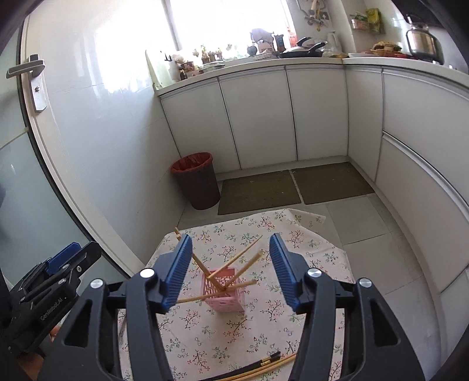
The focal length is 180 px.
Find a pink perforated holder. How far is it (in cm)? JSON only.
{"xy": [233, 302], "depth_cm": 32.2}
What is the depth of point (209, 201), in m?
1.137
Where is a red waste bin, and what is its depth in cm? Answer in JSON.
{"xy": [194, 173], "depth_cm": 98.4}
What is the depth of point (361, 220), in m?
0.750
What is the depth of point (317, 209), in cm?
91.2
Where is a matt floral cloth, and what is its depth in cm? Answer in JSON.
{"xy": [205, 343], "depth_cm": 30.3}
